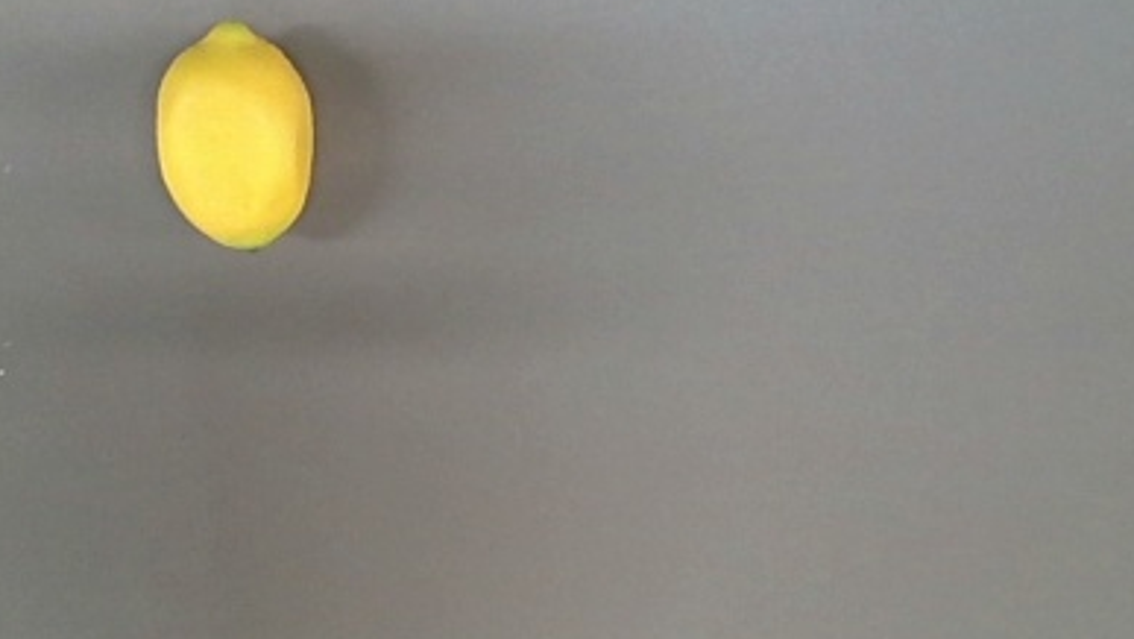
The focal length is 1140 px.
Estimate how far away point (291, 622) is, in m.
0.565
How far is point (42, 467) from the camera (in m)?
0.546
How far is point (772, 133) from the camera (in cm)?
48.3
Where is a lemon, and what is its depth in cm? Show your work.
Pixel: (232, 95)
Edge pixels: (234, 21), (234, 247)
Span in pixels = 247 − 21 = 226 px
Real span ≈ 9.0 cm
Distance = focal length × real span ÷ span in pixels = 1140 × 9.0 ÷ 226 = 45.4 cm
